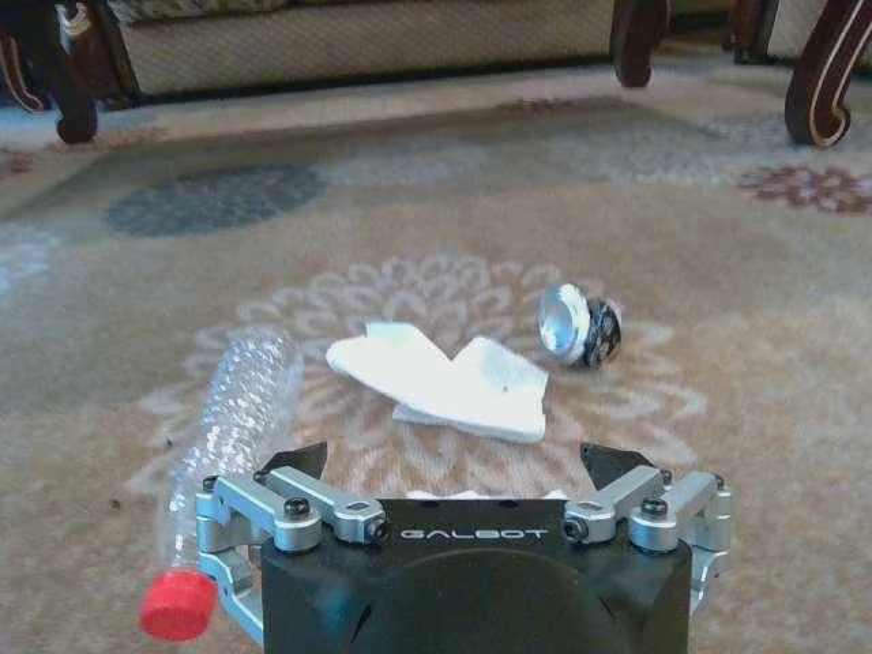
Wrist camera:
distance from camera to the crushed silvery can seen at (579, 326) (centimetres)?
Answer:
41.6 centimetres, roughly.
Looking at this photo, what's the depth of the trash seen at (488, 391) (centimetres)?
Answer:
Roughly 40.3 centimetres from the viewpoint.
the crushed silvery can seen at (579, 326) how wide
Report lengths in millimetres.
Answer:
70 millimetres
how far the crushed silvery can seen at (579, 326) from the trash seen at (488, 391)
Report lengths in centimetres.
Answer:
8.9 centimetres
